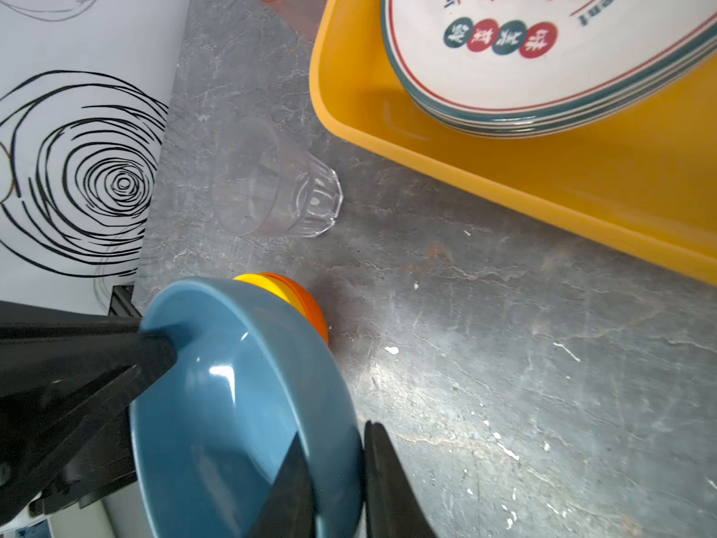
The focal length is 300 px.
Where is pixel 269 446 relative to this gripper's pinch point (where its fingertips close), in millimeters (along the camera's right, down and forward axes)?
(-33, 26, 42)

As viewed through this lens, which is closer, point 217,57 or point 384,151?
point 384,151

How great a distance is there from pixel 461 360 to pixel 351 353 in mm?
95

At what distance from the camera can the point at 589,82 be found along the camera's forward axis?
0.156 m

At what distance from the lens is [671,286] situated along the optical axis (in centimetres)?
17.3

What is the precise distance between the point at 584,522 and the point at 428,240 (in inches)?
7.36

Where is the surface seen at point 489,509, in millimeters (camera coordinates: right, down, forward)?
(89, 155, 215)

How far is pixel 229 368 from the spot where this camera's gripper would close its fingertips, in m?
0.074

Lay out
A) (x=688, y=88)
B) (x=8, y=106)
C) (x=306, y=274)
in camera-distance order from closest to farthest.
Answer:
(x=688, y=88) < (x=306, y=274) < (x=8, y=106)

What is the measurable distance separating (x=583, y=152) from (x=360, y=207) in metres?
0.157

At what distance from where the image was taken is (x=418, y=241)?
244 mm

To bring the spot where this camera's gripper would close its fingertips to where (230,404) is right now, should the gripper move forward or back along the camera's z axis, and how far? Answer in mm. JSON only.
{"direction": "forward", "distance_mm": 50}

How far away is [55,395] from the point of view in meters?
0.122

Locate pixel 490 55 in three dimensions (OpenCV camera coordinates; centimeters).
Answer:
(8.0, -12.3, 19.1)

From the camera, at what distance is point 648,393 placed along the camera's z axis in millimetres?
177

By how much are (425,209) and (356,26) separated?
0.133 metres

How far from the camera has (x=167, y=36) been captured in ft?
1.546

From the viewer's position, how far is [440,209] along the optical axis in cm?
23.6

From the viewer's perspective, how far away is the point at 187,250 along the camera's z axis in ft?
1.372

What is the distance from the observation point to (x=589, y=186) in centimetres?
18.6

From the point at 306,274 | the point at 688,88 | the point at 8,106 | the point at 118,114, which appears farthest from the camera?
the point at 118,114

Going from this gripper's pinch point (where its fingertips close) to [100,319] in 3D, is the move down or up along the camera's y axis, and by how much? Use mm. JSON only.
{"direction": "up", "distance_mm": 29}

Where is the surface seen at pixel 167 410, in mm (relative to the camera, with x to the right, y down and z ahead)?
(-93, 64, 140)

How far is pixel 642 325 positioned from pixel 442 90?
0.170 metres

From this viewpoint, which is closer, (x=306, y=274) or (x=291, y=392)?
(x=291, y=392)

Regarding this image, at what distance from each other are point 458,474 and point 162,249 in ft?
1.570

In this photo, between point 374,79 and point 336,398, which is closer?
point 336,398
